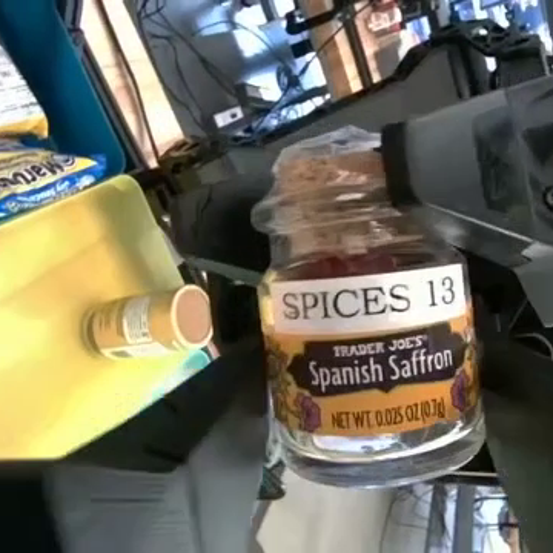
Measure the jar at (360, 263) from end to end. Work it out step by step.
Real size: about 6.1 cm
Endpoints: (346, 131), (385, 484)
Size in pixels = sqrt((385 - 346)^2 + (484 - 131)^2) = 355 px
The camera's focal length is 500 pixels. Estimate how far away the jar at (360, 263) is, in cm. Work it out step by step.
Depth = focal length * real size / size in pixels = 500 * 6.1 / 355 = 8.6 cm
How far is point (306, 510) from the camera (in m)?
2.431
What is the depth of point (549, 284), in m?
0.111
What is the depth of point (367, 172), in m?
0.084
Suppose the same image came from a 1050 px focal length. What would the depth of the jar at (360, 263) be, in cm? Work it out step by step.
Depth = focal length * real size / size in pixels = 1050 * 6.1 / 355 = 18.0 cm
